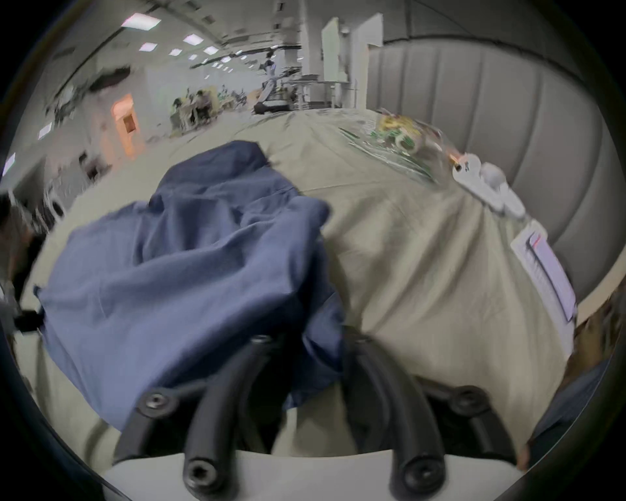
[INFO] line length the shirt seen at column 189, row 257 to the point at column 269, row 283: 0.074m
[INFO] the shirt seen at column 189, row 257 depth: 0.120m
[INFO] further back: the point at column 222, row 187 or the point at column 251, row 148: the point at column 251, row 148
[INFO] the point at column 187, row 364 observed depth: 0.078m
